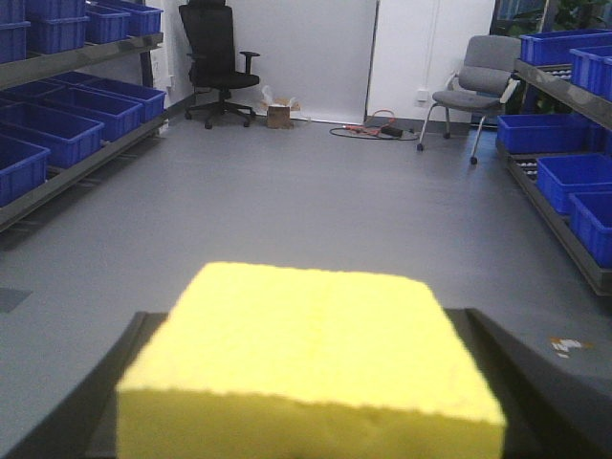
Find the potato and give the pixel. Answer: No potato in view, so I can't say.
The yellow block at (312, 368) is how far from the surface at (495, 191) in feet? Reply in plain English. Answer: ~9.9 ft
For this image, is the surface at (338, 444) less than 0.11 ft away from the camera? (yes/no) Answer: no
